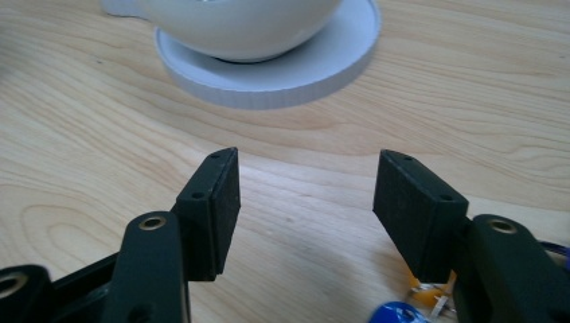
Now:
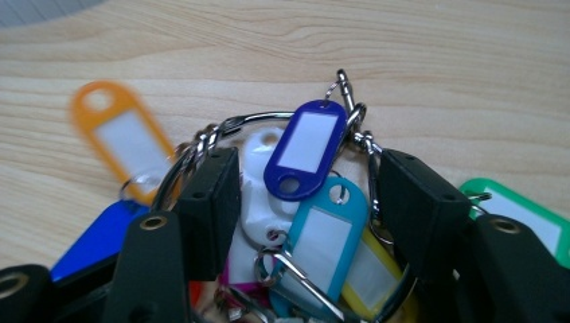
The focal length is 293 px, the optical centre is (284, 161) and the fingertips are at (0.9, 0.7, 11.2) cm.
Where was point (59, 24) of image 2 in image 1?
[296, 112]
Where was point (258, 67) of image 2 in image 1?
[492, 185]
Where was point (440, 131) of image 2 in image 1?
out of view
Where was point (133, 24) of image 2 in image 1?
[361, 121]
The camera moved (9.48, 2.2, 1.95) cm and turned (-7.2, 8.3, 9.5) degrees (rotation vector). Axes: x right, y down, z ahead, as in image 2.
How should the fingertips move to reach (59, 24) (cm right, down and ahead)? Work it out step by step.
Same point in image 1: (296, 112)
Lens distortion: small
Without the rotation = (296, 112) rotated by (7.2, -8.3, -9.5) degrees = (242, 75)
Shift in x = 242 - 59 = 183 px
Pixels from centre = 242 - 284 = -42 px
Depth = (focal length * move right - pixels from centre * move ahead) / shift = (293 * 9.48 - (-42) * 1.95) / 183 = (2777.64 - (-81.9)) / 183 = 2859.54 / 183 = 15.6 cm
Right of the camera = (x - centre x) * depth / focal length = (59 - 284) * 15.6 / 293 = -12.0 cm
Down from the camera = (y - centre y) * depth / focal length = (24 - 161) * 15.6 / 293 = -7.3 cm
From the fingertips = (right, down, depth) - fingertips = (-12.0, -7.3, 15.6) - (0.9, 0.7, 11.2) = (-12.9, -8.0, 4.4) cm
Would closing now pinch that exact spot? no
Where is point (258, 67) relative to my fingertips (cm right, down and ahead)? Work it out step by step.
Same point in image 1: (492, 185)
Lens distortion: small
Without the rotation = (492, 185) rotated by (7.2, -8.3, -9.5) degrees = (433, 119)
Shift in x = 433 - 258 = 175 px
Pixels from centre = 433 - 284 = 149 px
Depth = (focal length * move right - pixels from centre * move ahead) / shift = (293 * 9.48 - 149 * 1.95) / 175 = (2777.64 - 290.55) / 175 = 2487.09 / 175 = 14.2 cm
Right of the camera = (x - centre x) * depth / focal length = (258 - 284) * 14.2 / 293 = -1.3 cm
Down from the camera = (y - centre y) * depth / focal length = (67 - 161) * 14.2 / 293 = -4.6 cm
From the fingertips = (right, down, depth) - fingertips = (-1.3, -4.6, 14.2) - (0.9, 0.7, 11.2) = (-2.2, -5.3, 3.0) cm
Would closing now pinch that exact spot? no
